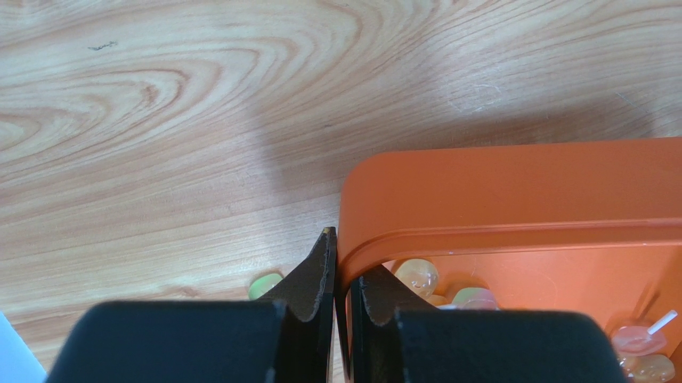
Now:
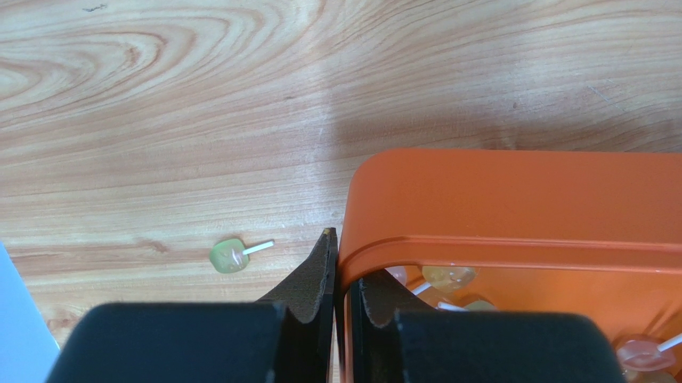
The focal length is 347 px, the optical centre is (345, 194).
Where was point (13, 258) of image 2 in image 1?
[15, 326]
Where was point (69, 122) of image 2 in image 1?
[77, 172]
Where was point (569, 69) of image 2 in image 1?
[598, 78]
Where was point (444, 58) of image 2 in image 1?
[482, 75]
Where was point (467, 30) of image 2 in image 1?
[503, 47]
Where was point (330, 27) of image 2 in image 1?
[367, 51]
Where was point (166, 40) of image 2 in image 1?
[188, 76]
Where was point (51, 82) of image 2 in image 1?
[53, 130]
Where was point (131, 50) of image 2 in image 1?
[148, 88]
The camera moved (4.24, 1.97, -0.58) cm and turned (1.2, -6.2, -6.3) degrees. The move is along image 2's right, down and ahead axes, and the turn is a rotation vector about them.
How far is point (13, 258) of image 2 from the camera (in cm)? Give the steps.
Match in image 1: (15, 326)
Lens distortion: small
Without the rotation = (15, 326) rotated by (-1.2, 6.2, 6.3) degrees = (67, 290)
Disparity in x = 67 - 13 = 54 px
Pixels from centre = 67 - 345 = -278 px
Depth = (focal length * move right - pixels from centre * move ahead) / disparity = (347 * 4.24 - (-278) * (-0.58)) / 54 = (1471.28 - 161.24) / 54 = 1310.04 / 54 = 24.3 cm
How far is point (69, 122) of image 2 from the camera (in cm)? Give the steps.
Match in image 1: (77, 172)
Lens distortion: small
Without the rotation = (77, 172) rotated by (-1.2, 6.2, 6.3) degrees = (136, 155)
Disparity in x = 136 - 69 = 67 px
Pixels from centre = 136 - 345 = -209 px
Depth = (focal length * move right - pixels from centre * move ahead) / disparity = (347 * 4.24 - (-209) * (-0.58)) / 67 = (1471.28 - 121.22) / 67 = 1350.06 / 67 = 20.2 cm
